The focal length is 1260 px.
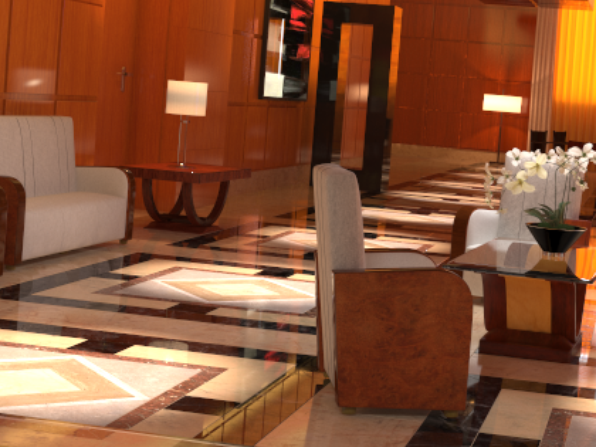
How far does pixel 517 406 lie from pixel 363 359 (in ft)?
2.66

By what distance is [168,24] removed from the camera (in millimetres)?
12209

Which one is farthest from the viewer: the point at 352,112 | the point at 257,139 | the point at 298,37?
the point at 352,112

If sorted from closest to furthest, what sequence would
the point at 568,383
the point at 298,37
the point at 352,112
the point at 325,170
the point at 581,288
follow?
1. the point at 325,170
2. the point at 568,383
3. the point at 581,288
4. the point at 298,37
5. the point at 352,112

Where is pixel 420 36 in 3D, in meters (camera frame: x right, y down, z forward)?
(2.76, -4.22, 28.03)

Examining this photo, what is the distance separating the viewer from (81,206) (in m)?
8.91

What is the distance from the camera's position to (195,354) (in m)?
6.02

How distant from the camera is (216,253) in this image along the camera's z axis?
31.5ft

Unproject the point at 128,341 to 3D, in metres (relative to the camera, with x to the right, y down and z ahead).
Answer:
(-0.81, 0.56, 6.22)

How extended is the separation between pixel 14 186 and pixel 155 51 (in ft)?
14.8

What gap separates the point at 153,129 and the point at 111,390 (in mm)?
7293

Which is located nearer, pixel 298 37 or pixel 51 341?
pixel 51 341

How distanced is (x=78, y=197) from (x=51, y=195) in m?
0.18

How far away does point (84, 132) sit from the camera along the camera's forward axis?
417 inches

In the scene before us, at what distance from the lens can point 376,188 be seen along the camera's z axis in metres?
16.8

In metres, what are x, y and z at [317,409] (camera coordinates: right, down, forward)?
(0.08, 0.74, 5.13)

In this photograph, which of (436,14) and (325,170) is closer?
(325,170)

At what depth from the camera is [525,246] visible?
706 cm

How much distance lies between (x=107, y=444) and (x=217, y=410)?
320cm

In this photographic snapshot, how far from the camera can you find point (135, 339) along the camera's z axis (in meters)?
6.27

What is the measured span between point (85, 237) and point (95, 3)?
2.52 metres

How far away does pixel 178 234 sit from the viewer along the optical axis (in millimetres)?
10587

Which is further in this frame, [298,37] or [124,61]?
[298,37]
